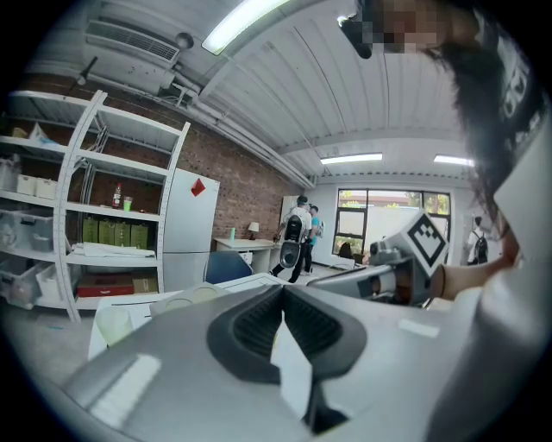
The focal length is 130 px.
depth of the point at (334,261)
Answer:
388 centimeters
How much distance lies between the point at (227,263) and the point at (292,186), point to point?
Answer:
327 centimeters
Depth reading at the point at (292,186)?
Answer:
385 centimeters
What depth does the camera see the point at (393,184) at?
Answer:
299 centimeters
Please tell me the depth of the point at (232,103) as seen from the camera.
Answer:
158 centimeters
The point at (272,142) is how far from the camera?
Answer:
267 centimeters
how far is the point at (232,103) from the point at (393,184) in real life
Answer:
441 centimeters
